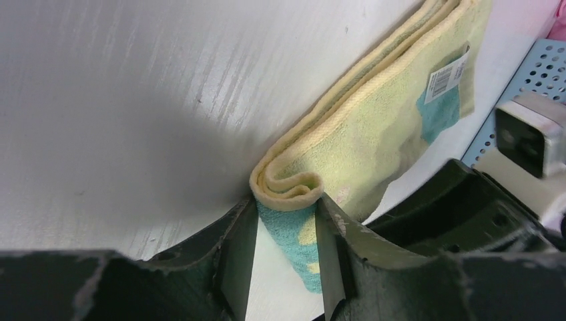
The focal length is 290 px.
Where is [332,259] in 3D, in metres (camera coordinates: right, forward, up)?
(0.014, 0.087, -0.030)

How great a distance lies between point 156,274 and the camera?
0.04 metres

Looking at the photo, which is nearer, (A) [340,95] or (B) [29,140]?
(B) [29,140]

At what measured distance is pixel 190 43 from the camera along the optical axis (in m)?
0.09

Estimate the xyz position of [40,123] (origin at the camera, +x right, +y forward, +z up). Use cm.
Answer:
(-6.4, 7.4, 1.0)

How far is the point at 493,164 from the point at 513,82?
1.304 ft

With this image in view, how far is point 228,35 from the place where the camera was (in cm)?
9.8

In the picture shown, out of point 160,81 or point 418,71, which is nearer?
point 160,81

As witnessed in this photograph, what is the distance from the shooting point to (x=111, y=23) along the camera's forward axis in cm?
7.4

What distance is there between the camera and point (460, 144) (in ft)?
1.50

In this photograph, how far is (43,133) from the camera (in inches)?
2.95

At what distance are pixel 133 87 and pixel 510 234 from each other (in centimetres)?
20.4

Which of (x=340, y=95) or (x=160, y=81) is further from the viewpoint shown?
(x=340, y=95)

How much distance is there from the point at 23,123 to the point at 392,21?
0.558ft

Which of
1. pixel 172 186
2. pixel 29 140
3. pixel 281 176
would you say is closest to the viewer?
pixel 29 140

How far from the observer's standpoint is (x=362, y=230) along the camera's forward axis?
0.307 feet

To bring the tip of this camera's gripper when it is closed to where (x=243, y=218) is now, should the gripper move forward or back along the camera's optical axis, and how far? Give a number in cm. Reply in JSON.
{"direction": "back", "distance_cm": 4.3}

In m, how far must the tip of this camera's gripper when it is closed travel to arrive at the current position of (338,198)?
0.05

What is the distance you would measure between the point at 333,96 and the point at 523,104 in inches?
4.94

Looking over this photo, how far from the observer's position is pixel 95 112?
8.1 cm

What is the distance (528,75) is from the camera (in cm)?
48.0

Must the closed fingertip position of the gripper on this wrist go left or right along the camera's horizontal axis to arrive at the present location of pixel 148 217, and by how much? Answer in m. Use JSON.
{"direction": "left", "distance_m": 0.051}

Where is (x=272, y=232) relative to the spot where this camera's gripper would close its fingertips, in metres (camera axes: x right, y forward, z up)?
(-0.006, 0.006, -0.019)

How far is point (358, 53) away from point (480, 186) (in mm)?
130

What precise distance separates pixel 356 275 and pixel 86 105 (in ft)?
0.27

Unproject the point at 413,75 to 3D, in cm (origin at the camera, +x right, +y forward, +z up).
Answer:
(7.8, 17.9, 5.3)

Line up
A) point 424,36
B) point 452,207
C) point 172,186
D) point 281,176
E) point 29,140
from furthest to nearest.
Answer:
point 452,207 → point 424,36 → point 281,176 → point 172,186 → point 29,140
